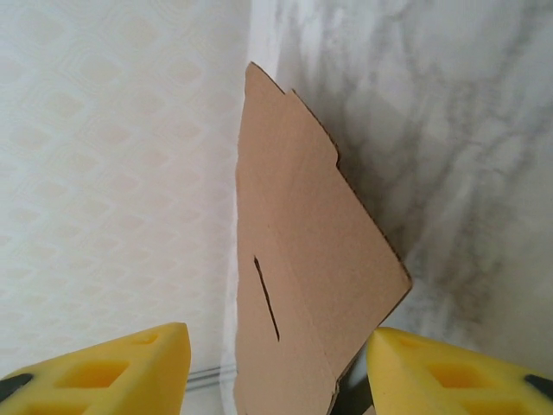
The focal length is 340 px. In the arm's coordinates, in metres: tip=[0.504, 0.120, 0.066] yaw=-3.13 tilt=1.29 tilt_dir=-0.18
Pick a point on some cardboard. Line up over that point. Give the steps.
Cardboard: at (321, 274)
Spot straight below the gripper: (430, 314)
Offset right in the picture ≈ -0.026 m
Offset up in the picture ≈ 0.005 m
Picture right, in the arm's axes = (cos(yaw), sin(yaw)) = (cos(-3.13), sin(-3.13)) = (-1.000, -0.012)
Picture up, in the arm's axes = (-sin(yaw), cos(yaw)) = (0.012, -1.000)
Move = offset right × picture right + offset up × picture up = -0.026 × (-1.000, -0.012) + 0.005 × (0.012, -1.000) = (0.026, -0.005) m
Target = tip + move = (0.504, 0.120) + (0.026, -0.005) = (0.530, 0.115) m
Distance to move = √(0.026² + (-0.005)²) = 0.026 m
Lined up before the move (within 0.02 m)? 0.026 ≥ 0.02, so no
